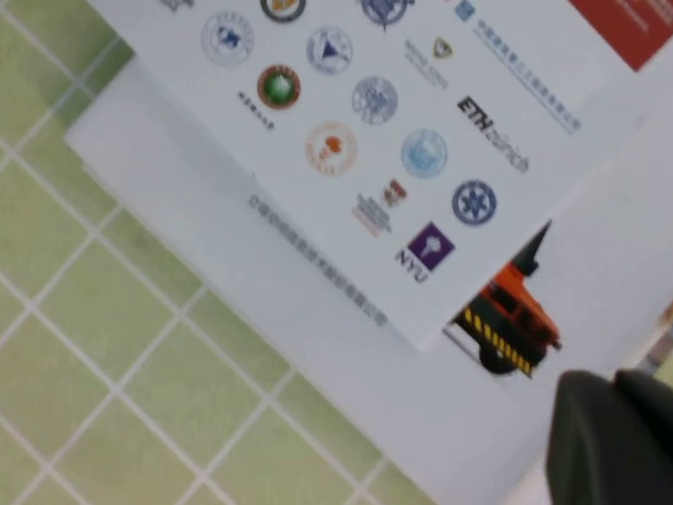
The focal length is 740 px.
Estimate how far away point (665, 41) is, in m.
0.29
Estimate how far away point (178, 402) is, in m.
0.30
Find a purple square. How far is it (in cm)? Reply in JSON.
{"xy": [429, 246], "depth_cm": 28.7}
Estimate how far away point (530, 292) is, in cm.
28.8
